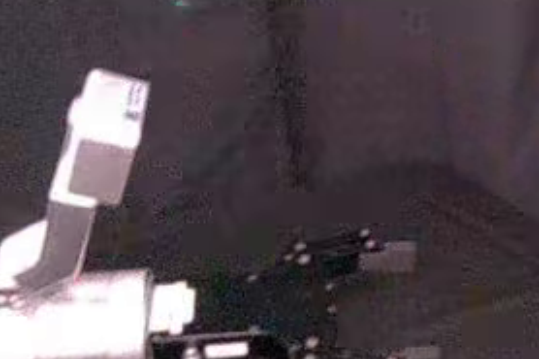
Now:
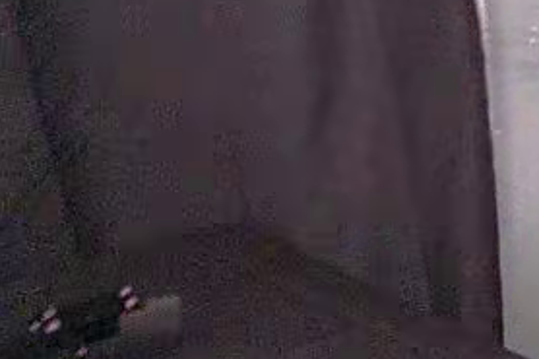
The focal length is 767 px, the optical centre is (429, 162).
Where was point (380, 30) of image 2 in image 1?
out of view
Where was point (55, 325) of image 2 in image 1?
[305, 258]
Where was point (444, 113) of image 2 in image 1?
out of view
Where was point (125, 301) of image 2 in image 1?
[364, 242]
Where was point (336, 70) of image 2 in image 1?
out of view
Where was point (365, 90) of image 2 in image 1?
out of view
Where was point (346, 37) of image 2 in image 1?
out of view
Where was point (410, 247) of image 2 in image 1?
out of view
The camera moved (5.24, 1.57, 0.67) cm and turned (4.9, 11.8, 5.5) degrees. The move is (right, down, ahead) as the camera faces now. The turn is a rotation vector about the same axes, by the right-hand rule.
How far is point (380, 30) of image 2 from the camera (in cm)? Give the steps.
Same point in image 1: out of view, so can't triangulate
Estimated depth ≈ 91.1 cm
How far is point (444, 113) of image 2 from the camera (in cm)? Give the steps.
Same point in image 1: out of view, so can't triangulate
Estimated depth ≈ 93.7 cm
